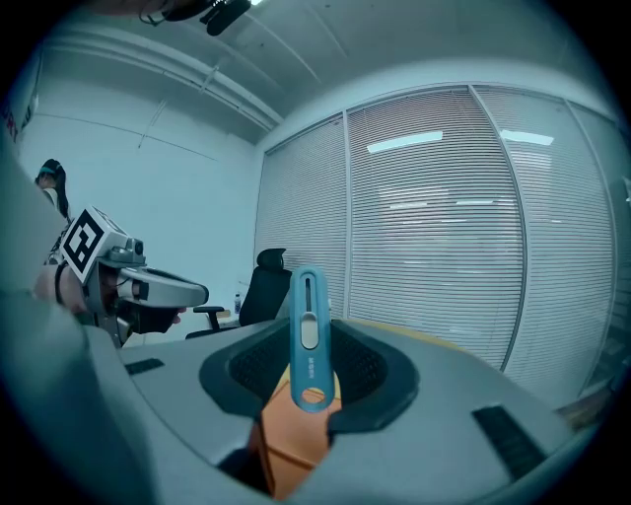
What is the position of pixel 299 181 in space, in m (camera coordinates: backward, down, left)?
(-1.290, -0.619, 0.148)

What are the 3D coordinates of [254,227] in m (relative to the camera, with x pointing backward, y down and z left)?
(-1.603, -0.250, 0.683)

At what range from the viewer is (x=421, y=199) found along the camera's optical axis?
737 mm

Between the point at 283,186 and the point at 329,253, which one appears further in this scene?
the point at 283,186

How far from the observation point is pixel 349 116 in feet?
3.35

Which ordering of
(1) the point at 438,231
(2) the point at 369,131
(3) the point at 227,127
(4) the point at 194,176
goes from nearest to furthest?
(1) the point at 438,231 → (2) the point at 369,131 → (4) the point at 194,176 → (3) the point at 227,127

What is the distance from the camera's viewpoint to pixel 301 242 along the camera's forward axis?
1233mm

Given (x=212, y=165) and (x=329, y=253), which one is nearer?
(x=329, y=253)

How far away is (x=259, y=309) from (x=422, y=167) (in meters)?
1.46

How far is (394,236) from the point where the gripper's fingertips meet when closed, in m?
0.87

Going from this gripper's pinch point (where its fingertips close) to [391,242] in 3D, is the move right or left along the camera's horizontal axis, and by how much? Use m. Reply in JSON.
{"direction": "right", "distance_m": 0.464}

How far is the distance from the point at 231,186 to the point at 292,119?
3.590 ft

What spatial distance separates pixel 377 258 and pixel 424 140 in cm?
84.8

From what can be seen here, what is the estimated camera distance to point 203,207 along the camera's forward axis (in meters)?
1.34

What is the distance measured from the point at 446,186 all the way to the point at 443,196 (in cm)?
6.5

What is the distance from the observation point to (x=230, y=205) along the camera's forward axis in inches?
62.38

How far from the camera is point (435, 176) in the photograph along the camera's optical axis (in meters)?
0.69

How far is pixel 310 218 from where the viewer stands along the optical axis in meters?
1.20

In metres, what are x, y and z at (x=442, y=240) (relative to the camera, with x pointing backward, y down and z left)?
(-0.669, -0.051, -0.693)

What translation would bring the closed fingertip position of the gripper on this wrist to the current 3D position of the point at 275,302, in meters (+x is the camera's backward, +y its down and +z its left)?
(-0.851, 0.305, 0.262)

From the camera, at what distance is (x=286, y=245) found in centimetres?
132.8

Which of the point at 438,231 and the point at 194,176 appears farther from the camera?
the point at 194,176

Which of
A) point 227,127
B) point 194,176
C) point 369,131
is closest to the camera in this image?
point 369,131

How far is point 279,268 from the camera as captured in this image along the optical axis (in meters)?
1.04

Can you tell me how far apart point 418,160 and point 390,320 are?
1005 millimetres

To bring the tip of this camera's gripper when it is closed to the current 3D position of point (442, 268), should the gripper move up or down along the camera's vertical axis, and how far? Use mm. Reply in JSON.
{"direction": "down", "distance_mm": 52}

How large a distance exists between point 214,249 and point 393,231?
1698 mm
